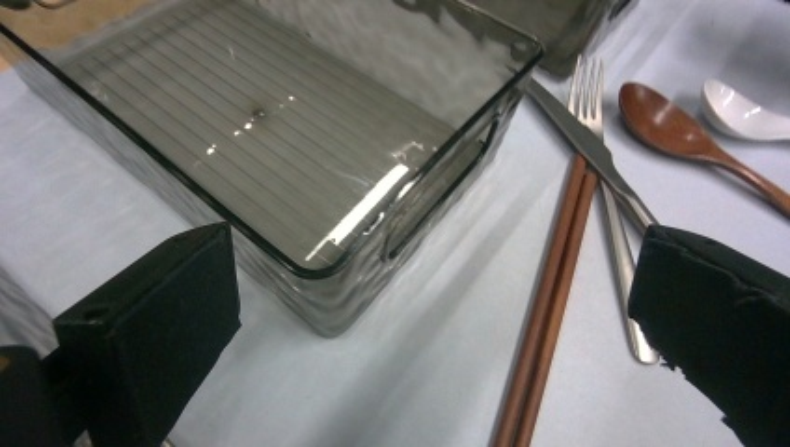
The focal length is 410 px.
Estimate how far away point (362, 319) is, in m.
0.192
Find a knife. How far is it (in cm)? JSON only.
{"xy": [587, 144], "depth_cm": 24.8}
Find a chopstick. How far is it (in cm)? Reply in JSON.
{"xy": [544, 321], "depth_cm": 19.5}
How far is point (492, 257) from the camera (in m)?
0.214
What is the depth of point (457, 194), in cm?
21.0
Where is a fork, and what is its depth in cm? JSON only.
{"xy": [585, 97], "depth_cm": 27.9}
